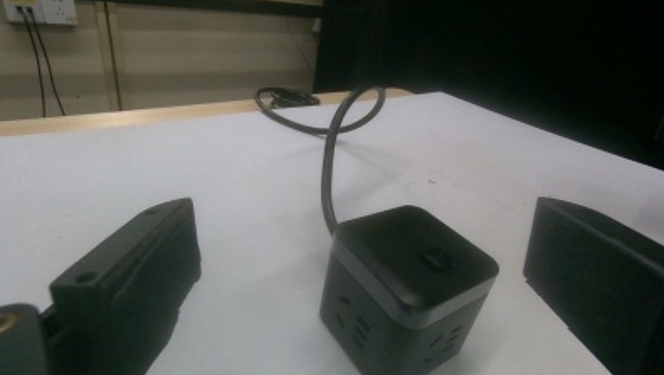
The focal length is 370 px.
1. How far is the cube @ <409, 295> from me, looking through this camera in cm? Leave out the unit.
13.9
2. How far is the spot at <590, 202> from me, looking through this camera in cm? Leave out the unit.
37.1
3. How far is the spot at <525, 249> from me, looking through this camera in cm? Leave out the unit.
28.1
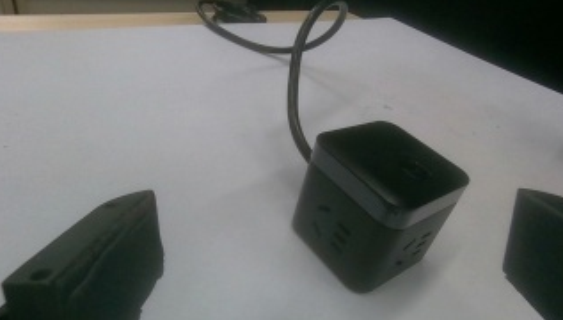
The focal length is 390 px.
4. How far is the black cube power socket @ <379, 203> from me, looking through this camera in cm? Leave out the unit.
15.6
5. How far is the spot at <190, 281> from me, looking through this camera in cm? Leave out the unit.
17.0
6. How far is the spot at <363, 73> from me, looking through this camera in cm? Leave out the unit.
42.8
